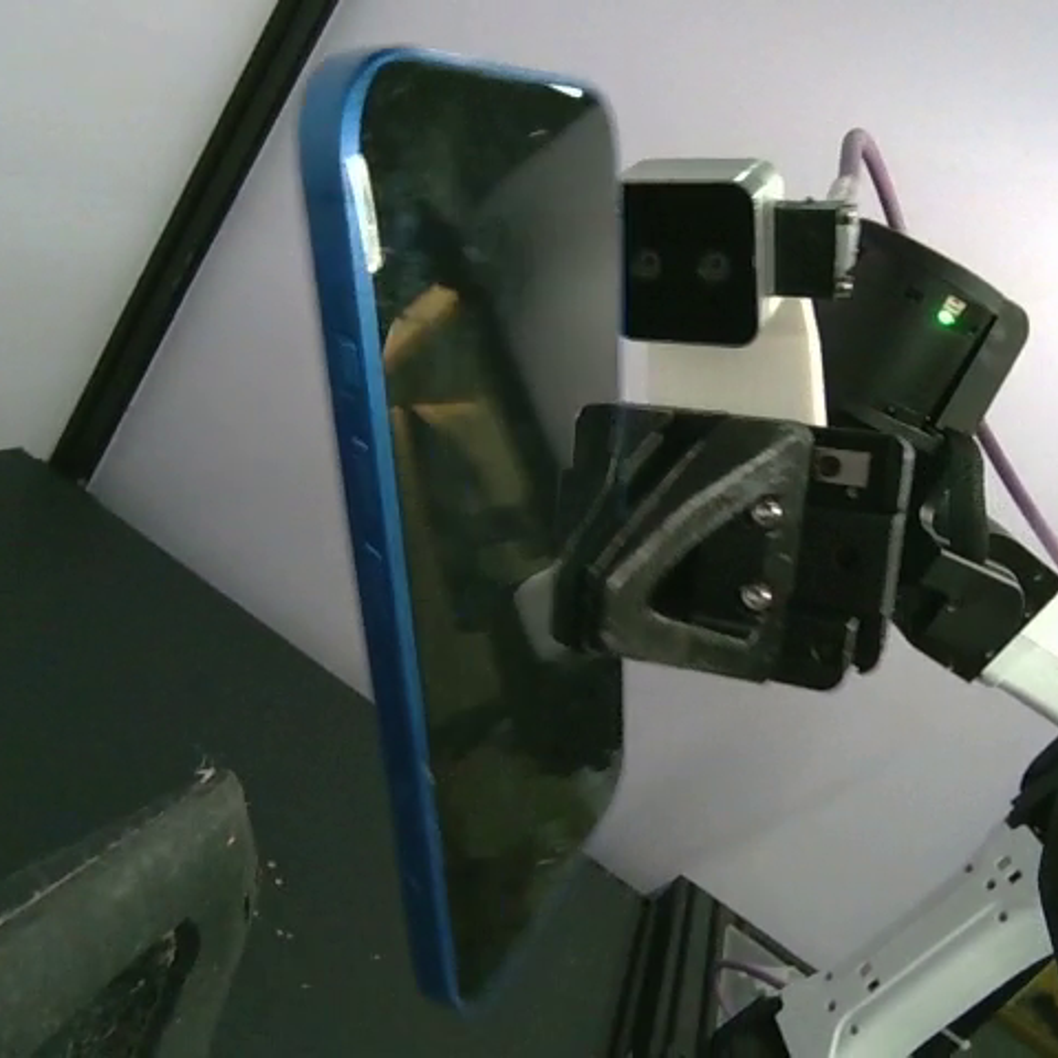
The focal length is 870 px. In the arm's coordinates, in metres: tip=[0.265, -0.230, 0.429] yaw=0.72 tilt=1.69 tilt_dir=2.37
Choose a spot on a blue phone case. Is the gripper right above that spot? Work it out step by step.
Blue phone case: at (329, 122)
Spot straight below the gripper: below the image
Error right in the image ≈ -0.068 m
Error up in the image ≈ 0.017 m
Image right, in the arm's axes = (cos(yaw), sin(yaw)) = (cos(0.72), sin(0.72)) = (0.752, 0.659)
Image up, in the arm's axes = (-sin(yaw), cos(yaw)) = (-0.659, 0.752)
Move = error right × image right + error up × image up = -0.068 × (0.752, 0.659) + 0.017 × (-0.659, 0.752) = (-0.062, -0.032) m
Target = tip + move = (0.265, -0.230) + (-0.062, -0.032) = (0.203, -0.262) m
Length of the move = √((-0.062)² + (-0.032)²) = 0.070 m
Lined up (within 0.02 m)? 0.070 ≥ 0.02, so no
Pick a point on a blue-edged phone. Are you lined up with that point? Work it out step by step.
Blue-edged phone: at (457, 175)
Spot straight below the gripper: below the image
Error right in the image ≈ -0.059 m
Error up in the image ≈ 0.036 m
Image right, in the arm's axes = (cos(yaw), sin(yaw)) = (cos(0.72), sin(0.72)) = (0.752, 0.659)
Image up, in the arm's axes = (-sin(yaw), cos(yaw)) = (-0.659, 0.752)
Move = error right × image right + error up × image up = -0.059 × (0.752, 0.659) + 0.036 × (-0.659, 0.752) = (-0.068, -0.012) m
Target = tip + move = (0.265, -0.230) + (-0.068, -0.012) = (0.197, -0.242) m
Length of the move = √((-0.068)² + (-0.012)²) = 0.069 m
Lined up (within 0.02 m)? 0.069 ≥ 0.02, so no
